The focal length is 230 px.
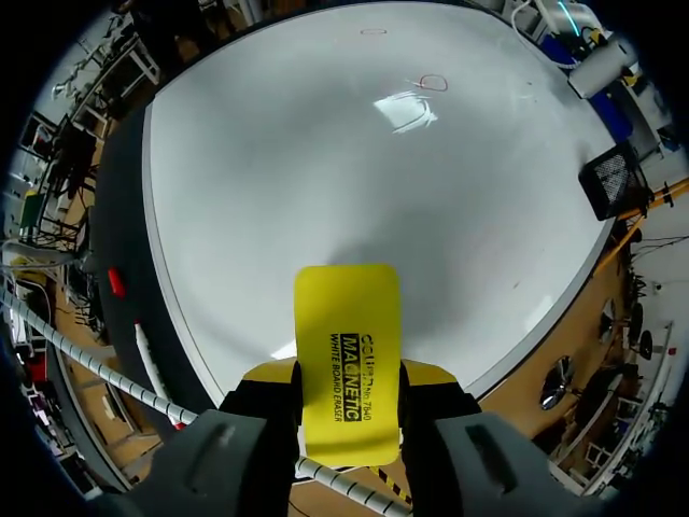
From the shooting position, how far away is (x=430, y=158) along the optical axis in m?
0.168

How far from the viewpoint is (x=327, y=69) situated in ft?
0.605

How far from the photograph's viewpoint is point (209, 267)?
0.162 meters

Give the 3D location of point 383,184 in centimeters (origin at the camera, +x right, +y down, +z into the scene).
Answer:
(2.6, -6.1, 16.6)

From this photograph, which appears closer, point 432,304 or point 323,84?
point 432,304

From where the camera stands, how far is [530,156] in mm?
168

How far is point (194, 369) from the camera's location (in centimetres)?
15.5

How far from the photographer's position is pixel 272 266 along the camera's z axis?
16.1cm

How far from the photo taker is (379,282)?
9.9 centimetres

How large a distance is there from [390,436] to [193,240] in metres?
0.205

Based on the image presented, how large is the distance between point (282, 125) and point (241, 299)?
0.519 feet

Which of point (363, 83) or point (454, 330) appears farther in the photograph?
point (363, 83)

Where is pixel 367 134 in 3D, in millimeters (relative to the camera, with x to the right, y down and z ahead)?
(15, -111, 172)

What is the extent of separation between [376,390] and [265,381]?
0.153 feet

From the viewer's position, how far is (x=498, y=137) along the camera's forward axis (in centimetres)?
17.0

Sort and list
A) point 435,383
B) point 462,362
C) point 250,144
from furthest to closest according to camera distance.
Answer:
point 250,144 > point 462,362 > point 435,383

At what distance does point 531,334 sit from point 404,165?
18.8cm
